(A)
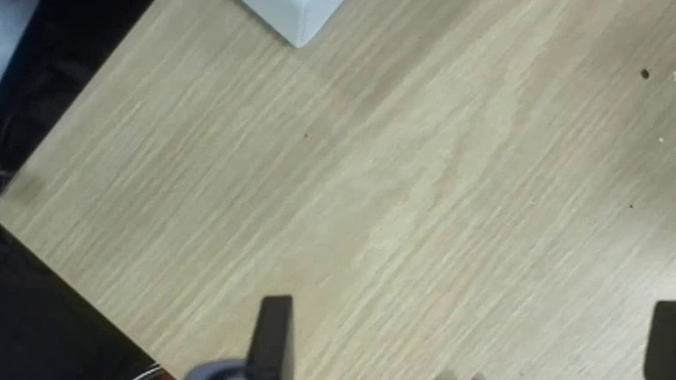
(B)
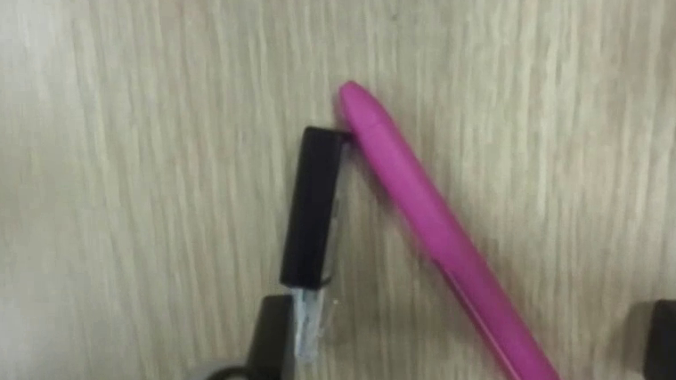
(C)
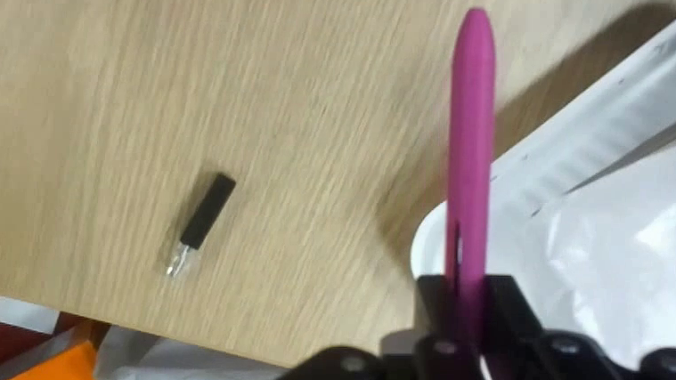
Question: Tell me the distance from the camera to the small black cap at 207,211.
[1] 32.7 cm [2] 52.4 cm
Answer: 1

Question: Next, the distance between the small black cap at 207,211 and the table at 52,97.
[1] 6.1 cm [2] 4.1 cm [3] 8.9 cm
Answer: 3

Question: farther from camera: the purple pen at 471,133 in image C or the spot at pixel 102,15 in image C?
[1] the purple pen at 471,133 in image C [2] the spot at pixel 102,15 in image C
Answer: 2

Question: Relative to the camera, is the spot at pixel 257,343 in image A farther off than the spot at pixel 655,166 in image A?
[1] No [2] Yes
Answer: 1

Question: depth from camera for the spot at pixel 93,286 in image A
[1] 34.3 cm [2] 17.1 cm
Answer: 1

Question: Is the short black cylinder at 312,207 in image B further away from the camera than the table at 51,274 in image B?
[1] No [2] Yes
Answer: 1

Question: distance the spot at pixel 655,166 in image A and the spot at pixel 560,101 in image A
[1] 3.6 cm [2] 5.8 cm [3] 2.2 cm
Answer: 2

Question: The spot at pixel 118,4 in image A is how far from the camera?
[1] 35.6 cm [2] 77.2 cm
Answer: 1

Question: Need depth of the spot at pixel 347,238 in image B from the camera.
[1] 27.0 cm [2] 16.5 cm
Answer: 2

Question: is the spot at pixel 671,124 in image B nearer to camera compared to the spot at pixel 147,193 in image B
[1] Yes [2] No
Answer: 1

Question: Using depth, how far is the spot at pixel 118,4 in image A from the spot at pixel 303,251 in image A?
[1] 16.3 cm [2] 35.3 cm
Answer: 1

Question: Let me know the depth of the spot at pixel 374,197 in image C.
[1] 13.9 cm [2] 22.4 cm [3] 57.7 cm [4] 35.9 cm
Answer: 4

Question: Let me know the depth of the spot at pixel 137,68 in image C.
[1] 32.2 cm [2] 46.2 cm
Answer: 1

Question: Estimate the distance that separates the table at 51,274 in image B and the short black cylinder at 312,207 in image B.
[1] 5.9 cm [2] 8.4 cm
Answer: 2

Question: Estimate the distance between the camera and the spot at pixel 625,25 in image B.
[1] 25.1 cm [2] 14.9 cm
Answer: 2

